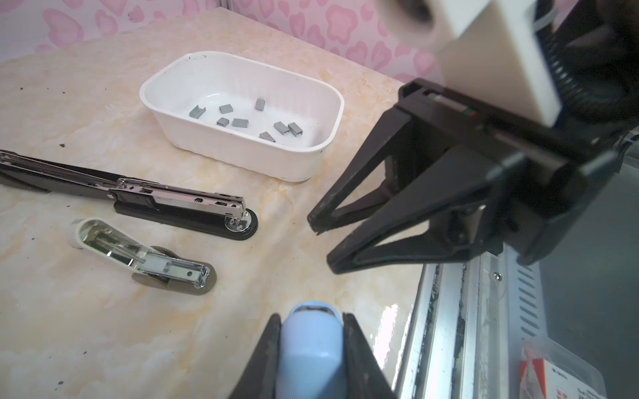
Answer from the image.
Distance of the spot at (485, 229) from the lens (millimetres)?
109 millimetres
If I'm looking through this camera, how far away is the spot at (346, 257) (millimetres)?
114 millimetres
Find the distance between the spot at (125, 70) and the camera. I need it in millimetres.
401 millimetres
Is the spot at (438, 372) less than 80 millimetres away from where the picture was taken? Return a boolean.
false
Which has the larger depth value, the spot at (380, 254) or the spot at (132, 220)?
the spot at (132, 220)
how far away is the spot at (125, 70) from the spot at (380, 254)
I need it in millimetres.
525 millimetres
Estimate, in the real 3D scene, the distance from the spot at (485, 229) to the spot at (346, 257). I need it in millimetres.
69 millimetres
